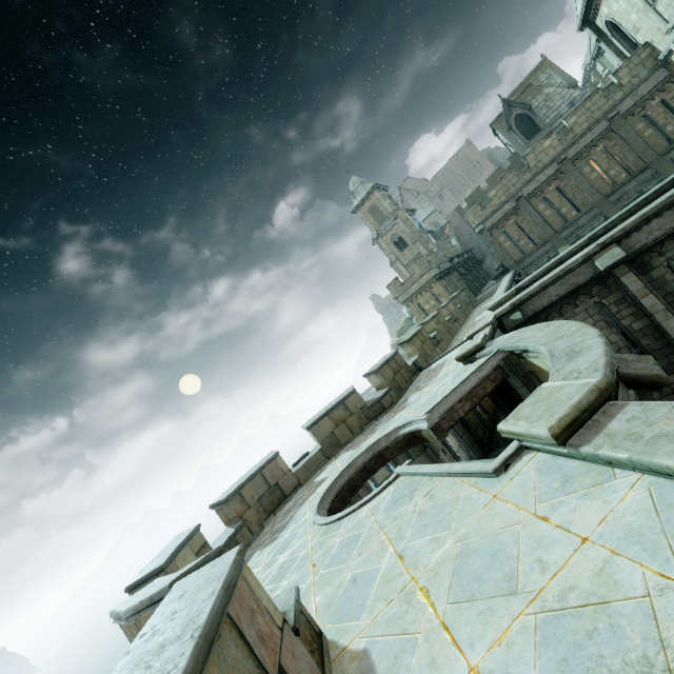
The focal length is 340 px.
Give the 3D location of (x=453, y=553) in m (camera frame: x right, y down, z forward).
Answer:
(1.18, 2.19, 3.41)

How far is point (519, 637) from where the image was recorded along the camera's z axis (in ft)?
7.39

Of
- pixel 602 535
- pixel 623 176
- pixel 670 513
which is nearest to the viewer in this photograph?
pixel 670 513

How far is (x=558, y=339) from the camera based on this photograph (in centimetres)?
619

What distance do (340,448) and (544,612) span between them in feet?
33.1

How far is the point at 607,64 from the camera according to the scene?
2480cm

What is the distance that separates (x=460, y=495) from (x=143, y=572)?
244 inches

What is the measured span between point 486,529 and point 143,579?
619 cm

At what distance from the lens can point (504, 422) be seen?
13.6 feet

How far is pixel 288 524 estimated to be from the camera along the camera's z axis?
27.8 ft

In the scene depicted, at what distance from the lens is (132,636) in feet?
14.2

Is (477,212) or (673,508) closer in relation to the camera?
(673,508)

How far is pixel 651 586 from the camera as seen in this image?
1.99 m

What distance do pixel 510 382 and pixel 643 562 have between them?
713 cm

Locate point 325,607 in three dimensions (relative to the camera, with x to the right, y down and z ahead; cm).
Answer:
(-14, 333, 415)

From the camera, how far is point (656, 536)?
2209 millimetres

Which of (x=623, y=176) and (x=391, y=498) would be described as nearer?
(x=391, y=498)

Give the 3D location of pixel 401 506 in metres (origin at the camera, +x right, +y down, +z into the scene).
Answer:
(0.98, 2.55, 5.09)

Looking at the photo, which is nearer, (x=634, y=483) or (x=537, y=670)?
(x=537, y=670)

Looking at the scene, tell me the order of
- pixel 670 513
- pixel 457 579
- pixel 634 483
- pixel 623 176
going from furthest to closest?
pixel 623 176
pixel 457 579
pixel 634 483
pixel 670 513

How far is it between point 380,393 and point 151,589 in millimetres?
9152

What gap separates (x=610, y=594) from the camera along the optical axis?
82.8 inches

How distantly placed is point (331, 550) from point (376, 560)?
146 centimetres
